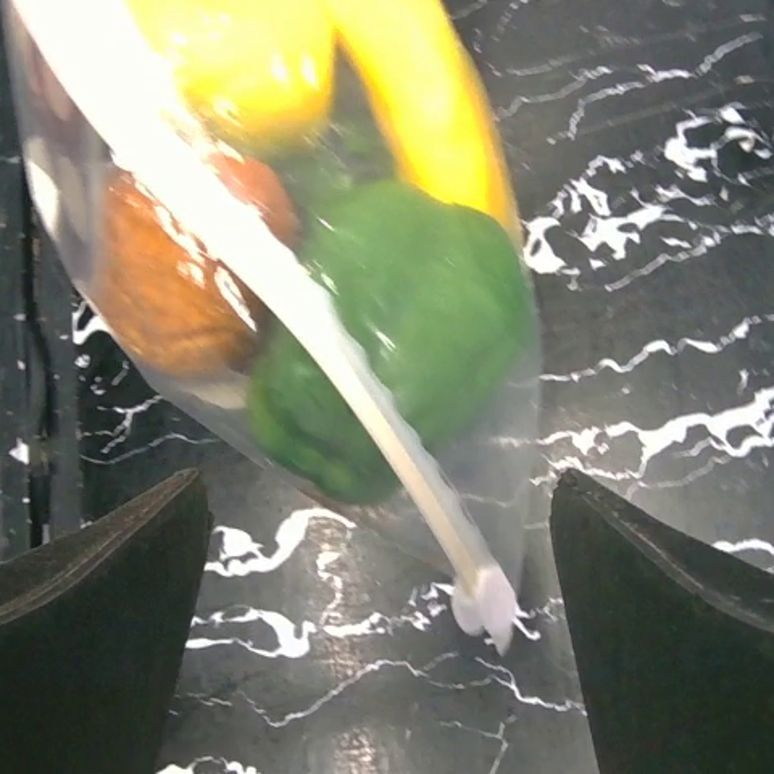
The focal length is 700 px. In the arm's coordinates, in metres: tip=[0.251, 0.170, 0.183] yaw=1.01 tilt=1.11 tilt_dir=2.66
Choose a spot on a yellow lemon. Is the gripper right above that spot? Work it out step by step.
Yellow lemon: at (245, 47)
Spot straight below the gripper: (437, 522)
Gap right in the picture ≈ -0.036 m
Gap up in the picture ≈ 0.118 m
Picture right, in the arm's axes = (cos(yaw), sin(yaw)) = (cos(1.01), sin(1.01)) = (0.532, 0.847)
Picture up, in the arm's axes = (-sin(yaw), cos(yaw)) = (-0.847, 0.532)
Move = gap right * picture right + gap up * picture up = -0.036 * (0.532, 0.847) + 0.118 * (-0.847, 0.532) = (-0.119, 0.032) m
New position = tip + move = (0.251, 0.170) + (-0.119, 0.032) = (0.132, 0.202) m
Distance to move = sqrt((-0.119)^2 + 0.032^2) = 0.123 m
Lined up (within 0.02 m)? 0.123 >= 0.02, so no
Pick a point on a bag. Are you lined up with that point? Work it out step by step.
Bag: at (221, 100)
Spot straight below the gripper: (437, 522)
Gap right in the picture ≈ -0.044 m
Gap up in the picture ≈ 0.104 m
Picture right, in the arm's axes = (cos(yaw), sin(yaw)) = (cos(1.01), sin(1.01)) = (0.532, 0.847)
Picture up, in the arm's axes = (-sin(yaw), cos(yaw)) = (-0.847, 0.532)
Move = gap right * picture right + gap up * picture up = -0.044 * (0.532, 0.847) + 0.104 * (-0.847, 0.532) = (-0.111, 0.018) m
New position = tip + move = (0.251, 0.170) + (-0.111, 0.018) = (0.140, 0.188) m
Distance to move = sqrt((-0.111)^2 + 0.018^2) = 0.112 m
Lined up (within 0.02 m)? 0.112 >= 0.02, so no
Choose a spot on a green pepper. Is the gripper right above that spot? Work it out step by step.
Green pepper: at (411, 257)
Spot straight below the gripper: (437, 522)
Gap right in the picture ≈ 0.005 m, after correcting for the viewing angle (in raw pixels, the point is left of the landing spot)
Gap up in the picture ≈ 0.061 m
Picture right, in the arm's axes = (cos(yaw), sin(yaw)) = (cos(1.01), sin(1.01)) = (0.532, 0.847)
Picture up, in the arm's axes = (-sin(yaw), cos(yaw)) = (-0.847, 0.532)
Move = gap right * picture right + gap up * picture up = 0.005 * (0.532, 0.847) + 0.061 * (-0.847, 0.532) = (-0.049, 0.037) m
New position = tip + move = (0.251, 0.170) + (-0.049, 0.037) = (0.202, 0.207) m
Distance to move = sqrt((-0.049)^2 + 0.037^2) = 0.061 m
Lined up (within 0.02 m)? 0.061 >= 0.02, so no
